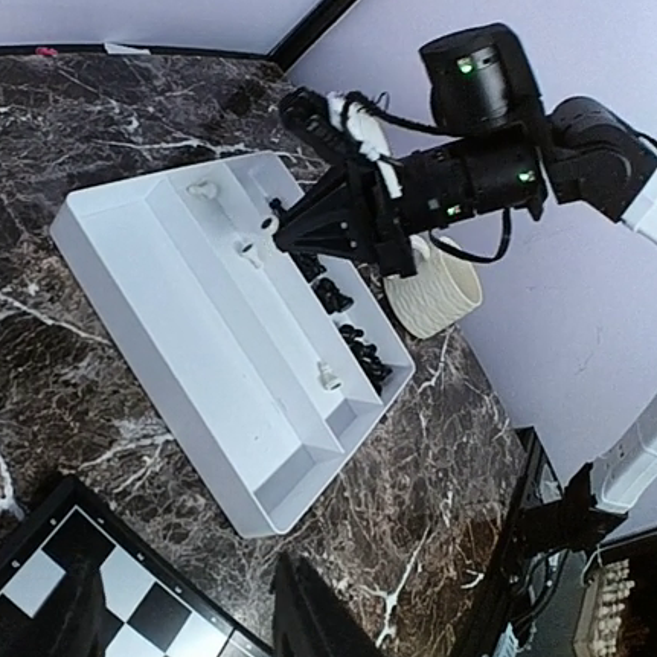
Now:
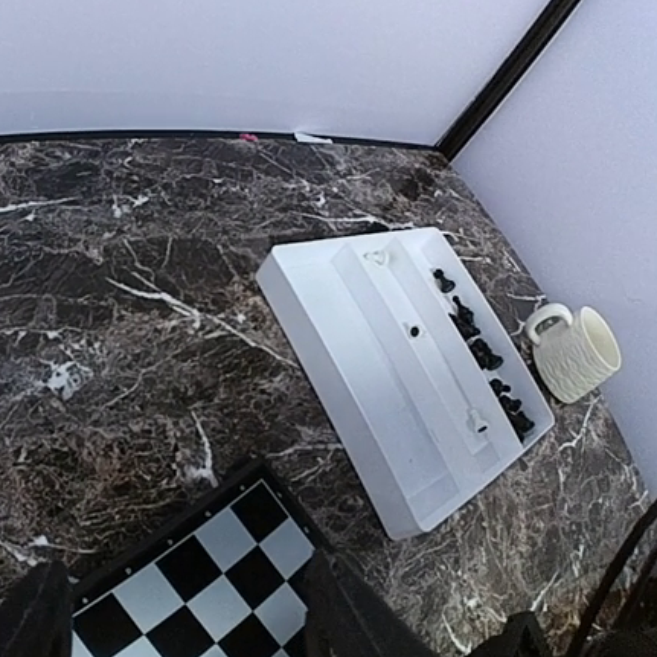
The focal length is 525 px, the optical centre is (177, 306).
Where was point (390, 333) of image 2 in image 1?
[220, 283]
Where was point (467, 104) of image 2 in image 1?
[307, 11]
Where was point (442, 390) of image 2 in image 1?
[287, 345]
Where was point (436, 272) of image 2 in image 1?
[273, 201]
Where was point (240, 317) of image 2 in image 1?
[31, 288]
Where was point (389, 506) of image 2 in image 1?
[234, 504]
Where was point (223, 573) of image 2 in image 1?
hidden
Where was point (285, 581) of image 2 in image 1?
[125, 623]
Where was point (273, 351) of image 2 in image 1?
[76, 327]
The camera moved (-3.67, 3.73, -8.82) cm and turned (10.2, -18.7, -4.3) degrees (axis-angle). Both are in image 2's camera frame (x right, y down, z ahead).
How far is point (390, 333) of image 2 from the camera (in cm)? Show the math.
Match in image 1: (220, 283)
Lens distortion: too large to triangulate
Depth by eye ≈ 45.6 cm
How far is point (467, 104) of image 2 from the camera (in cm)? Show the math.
Match in image 1: (307, 11)
Lens distortion: too large to triangulate
Depth by eye ≈ 75.4 cm
